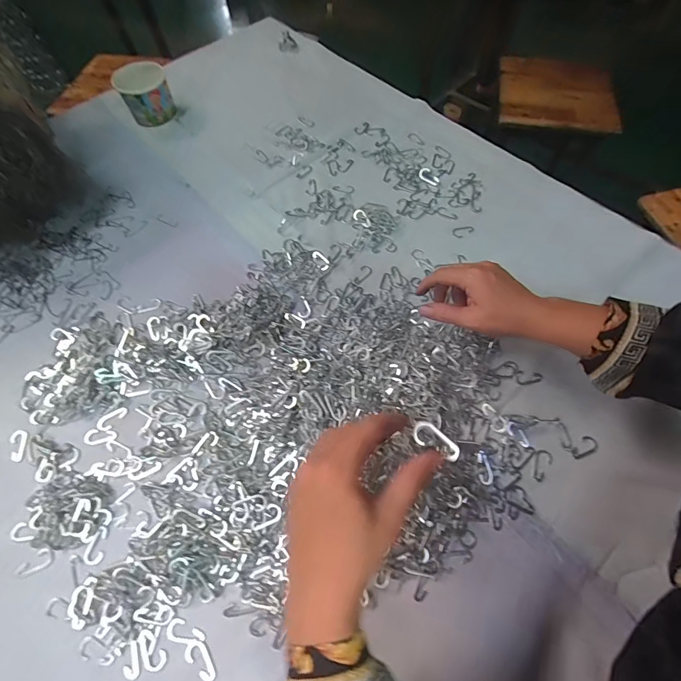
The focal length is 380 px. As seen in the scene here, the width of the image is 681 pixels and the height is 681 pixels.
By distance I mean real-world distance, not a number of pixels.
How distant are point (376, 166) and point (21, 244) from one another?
1.957 ft

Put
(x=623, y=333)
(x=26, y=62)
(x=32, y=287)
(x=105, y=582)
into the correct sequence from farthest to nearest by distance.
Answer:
(x=26, y=62), (x=32, y=287), (x=105, y=582), (x=623, y=333)

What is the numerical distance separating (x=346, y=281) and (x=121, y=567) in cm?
43.0

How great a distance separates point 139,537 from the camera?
0.41 metres

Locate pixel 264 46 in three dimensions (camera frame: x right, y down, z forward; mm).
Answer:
(-171, -658, 851)

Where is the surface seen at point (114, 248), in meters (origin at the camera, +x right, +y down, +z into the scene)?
(-0.356, -0.144, 0.598)

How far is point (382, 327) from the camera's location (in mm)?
505

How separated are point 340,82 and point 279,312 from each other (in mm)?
607

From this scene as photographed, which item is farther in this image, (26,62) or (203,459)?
(26,62)

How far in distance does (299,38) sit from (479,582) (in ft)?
3.39

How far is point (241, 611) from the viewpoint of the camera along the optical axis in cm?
37.5

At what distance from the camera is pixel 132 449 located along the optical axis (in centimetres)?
45.5

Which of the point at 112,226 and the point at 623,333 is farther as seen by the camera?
the point at 112,226

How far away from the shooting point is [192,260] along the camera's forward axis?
0.58 m

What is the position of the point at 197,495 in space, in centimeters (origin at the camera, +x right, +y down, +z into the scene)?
(-16.0, 17.4, 42.8)

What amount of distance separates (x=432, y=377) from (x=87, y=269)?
53.6 centimetres

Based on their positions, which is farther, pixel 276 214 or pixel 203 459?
pixel 276 214

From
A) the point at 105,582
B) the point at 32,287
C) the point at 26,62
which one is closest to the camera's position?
the point at 105,582

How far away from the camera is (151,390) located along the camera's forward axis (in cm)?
49.0

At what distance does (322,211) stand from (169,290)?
10.53 inches

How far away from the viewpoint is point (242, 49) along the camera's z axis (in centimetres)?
85.0

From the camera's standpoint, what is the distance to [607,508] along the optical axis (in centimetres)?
41.2

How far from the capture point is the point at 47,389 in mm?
494
